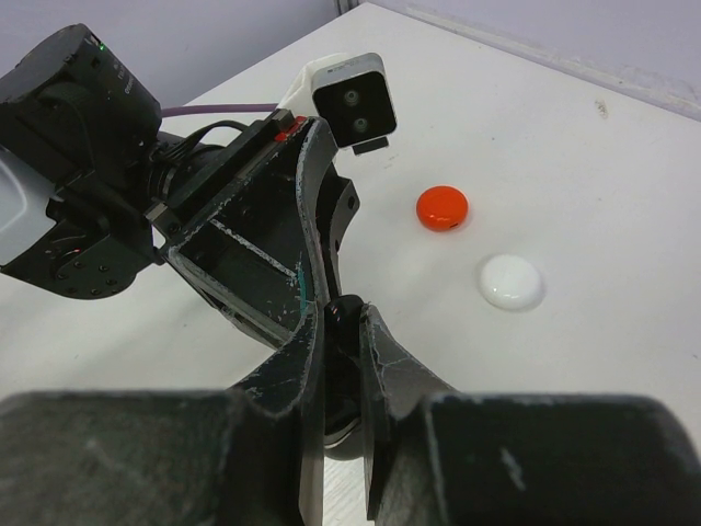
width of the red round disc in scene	4.8cm
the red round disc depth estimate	40.5cm
